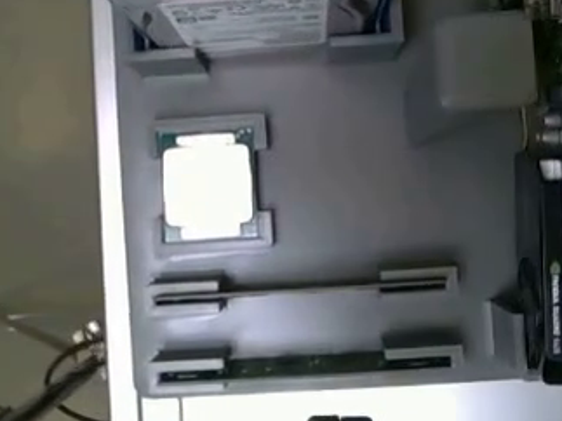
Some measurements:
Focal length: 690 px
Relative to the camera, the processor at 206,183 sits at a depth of 33.0 cm.
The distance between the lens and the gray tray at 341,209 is 34.0 cm.
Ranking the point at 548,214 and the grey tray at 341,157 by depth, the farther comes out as the grey tray at 341,157.
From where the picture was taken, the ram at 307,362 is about 33.3 cm away.
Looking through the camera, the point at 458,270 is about 33.7 cm away.
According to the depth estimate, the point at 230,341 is 34.4 cm from the camera.
